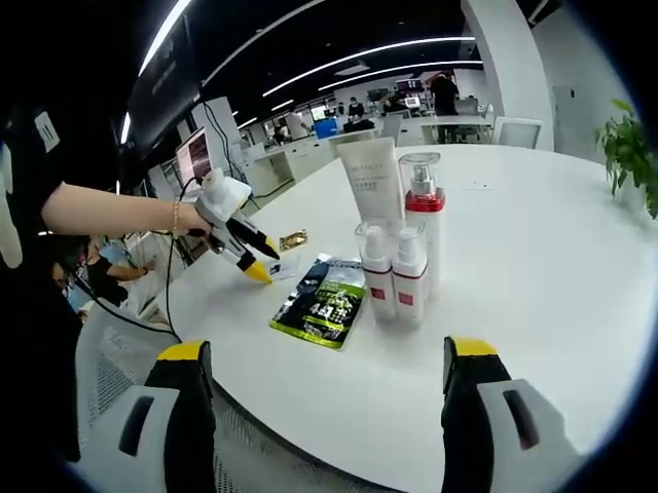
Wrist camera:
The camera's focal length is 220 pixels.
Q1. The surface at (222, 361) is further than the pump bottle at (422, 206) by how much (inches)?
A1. 2.6

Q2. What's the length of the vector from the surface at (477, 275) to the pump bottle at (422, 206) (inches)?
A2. 5.9

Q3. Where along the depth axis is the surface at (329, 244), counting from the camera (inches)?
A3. 16.5

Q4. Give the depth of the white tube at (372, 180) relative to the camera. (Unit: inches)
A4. 8.2

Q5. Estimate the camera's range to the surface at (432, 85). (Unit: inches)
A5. 114.0

